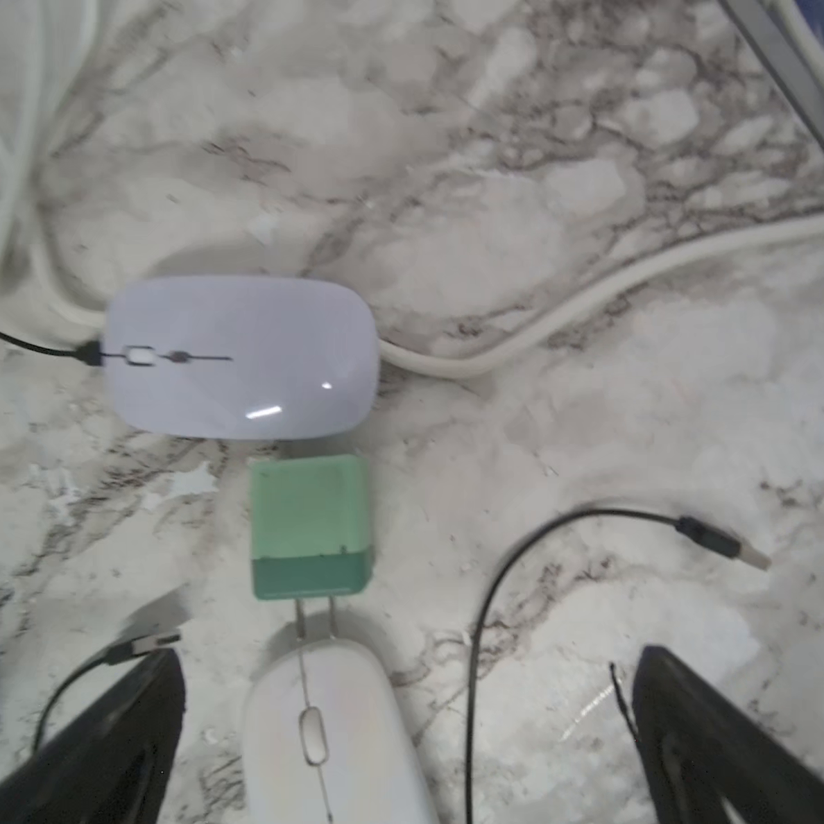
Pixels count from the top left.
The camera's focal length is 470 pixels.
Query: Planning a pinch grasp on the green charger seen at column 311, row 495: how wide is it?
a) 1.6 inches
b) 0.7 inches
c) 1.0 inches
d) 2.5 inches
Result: a) 1.6 inches
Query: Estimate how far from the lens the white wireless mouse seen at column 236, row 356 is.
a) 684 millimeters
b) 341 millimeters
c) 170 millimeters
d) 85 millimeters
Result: c) 170 millimeters
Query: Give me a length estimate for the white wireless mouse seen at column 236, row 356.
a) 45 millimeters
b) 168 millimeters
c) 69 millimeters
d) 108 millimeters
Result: d) 108 millimeters
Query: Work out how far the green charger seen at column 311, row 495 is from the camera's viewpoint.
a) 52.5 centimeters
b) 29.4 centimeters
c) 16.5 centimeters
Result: c) 16.5 centimeters
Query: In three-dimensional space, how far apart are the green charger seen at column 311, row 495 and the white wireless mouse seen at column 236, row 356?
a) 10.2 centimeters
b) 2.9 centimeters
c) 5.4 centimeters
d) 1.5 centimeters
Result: c) 5.4 centimeters
